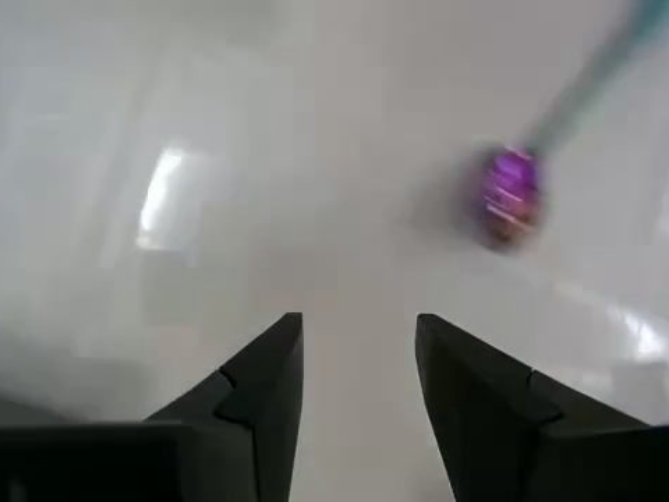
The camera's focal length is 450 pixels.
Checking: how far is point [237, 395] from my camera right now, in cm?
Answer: 6.6
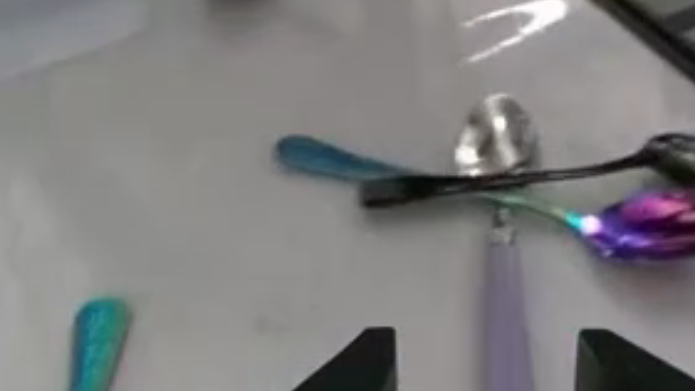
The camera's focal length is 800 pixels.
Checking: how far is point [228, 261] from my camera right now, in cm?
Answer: 34.8
